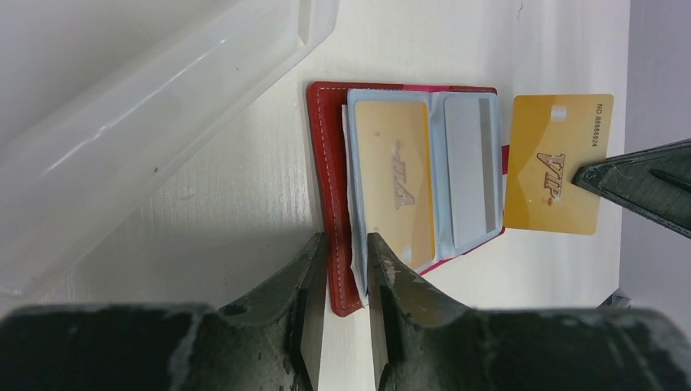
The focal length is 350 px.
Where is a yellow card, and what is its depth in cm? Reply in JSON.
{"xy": [560, 129], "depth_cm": 21.2}
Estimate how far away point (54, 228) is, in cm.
9.2
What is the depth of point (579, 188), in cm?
21.2
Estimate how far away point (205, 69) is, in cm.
11.6
